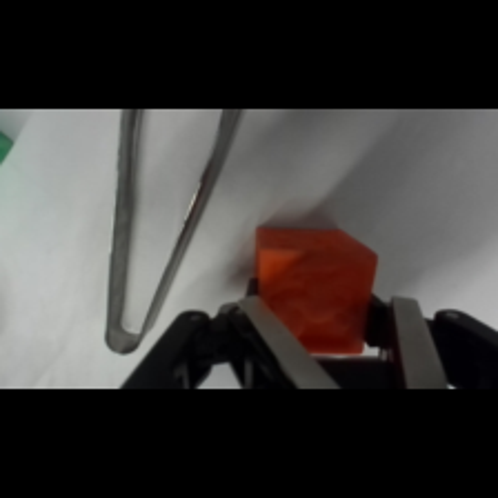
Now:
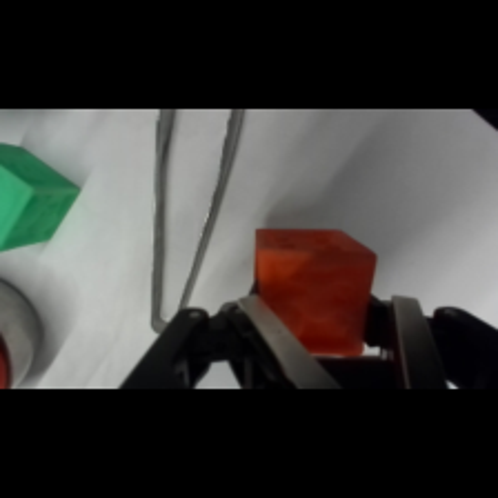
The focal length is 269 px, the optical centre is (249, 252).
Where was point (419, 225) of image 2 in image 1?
[468, 238]
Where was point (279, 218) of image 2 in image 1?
[289, 212]
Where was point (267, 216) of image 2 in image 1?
[275, 208]
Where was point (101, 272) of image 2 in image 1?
[42, 261]
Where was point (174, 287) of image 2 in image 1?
[142, 290]
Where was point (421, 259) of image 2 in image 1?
[462, 280]
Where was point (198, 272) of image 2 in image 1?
[176, 273]
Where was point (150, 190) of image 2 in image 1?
[114, 154]
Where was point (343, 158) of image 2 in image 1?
[387, 138]
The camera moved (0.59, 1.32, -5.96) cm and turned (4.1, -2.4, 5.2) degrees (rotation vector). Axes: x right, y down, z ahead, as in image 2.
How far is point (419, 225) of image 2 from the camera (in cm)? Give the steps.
Match in image 1: (468, 238)
Lens distortion: small
Without the rotation = (468, 238) rotated by (-4.1, 2.4, -5.2) degrees = (485, 236)
Disparity in x = 485 − 419 = 66 px
Pixels from centre = 485 − 249 = 236 px
Depth = (focal length × move right − pixels from centre × move ahead) / disparity = (269 × 0.59 − 236 × (-5.96)) / 66 = (158.71 − (-1406.56)) / 66 = 1565.27 / 66 = 23.7 cm
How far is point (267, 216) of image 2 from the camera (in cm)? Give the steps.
Match in image 1: (275, 208)
Lens distortion: small
Without the rotation = (275, 208) rotated by (-4.1, 2.4, -5.2) degrees = (283, 225)
Disparity in x = 283 − 267 = 16 px
Pixels from centre = 283 − 249 = 34 px
Depth = (focal length × move right − pixels from centre × move ahead) / disparity = (269 × 0.59 − 34 × (-5.96)) / 16 = (158.71 − (-202.64)) / 16 = 361.35 / 16 = 22.6 cm
